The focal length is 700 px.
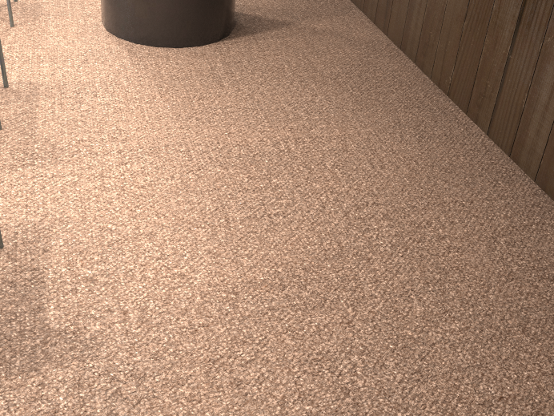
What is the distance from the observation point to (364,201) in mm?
2918

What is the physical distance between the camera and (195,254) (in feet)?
8.42

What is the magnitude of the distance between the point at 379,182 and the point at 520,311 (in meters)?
0.86

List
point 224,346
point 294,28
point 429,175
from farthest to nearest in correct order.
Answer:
point 294,28 → point 429,175 → point 224,346

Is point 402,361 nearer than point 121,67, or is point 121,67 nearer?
point 402,361

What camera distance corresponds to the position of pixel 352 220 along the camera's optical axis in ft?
9.21

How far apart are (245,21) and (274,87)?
95cm

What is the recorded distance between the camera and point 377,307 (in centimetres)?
242

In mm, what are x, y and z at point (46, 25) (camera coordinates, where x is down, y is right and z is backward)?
(-1068, -1344, -4109)

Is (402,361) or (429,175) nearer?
(402,361)

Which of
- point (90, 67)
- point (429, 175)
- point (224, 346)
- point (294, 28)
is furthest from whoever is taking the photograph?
point (294, 28)

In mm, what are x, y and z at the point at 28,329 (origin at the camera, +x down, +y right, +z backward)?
(359, -748, -2234)

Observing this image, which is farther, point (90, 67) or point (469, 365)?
point (90, 67)

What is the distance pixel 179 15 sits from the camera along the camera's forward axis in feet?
12.8

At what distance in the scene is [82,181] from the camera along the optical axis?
113 inches

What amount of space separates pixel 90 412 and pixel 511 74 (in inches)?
91.7

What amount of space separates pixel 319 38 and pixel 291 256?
213 cm

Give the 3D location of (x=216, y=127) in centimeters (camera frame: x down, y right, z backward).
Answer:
(-38, -28, -331)

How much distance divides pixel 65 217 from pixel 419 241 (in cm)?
134

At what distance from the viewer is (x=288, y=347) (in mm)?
2246

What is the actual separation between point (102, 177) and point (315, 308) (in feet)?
3.56

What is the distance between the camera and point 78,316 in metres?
2.29

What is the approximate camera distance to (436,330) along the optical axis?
7.71 ft
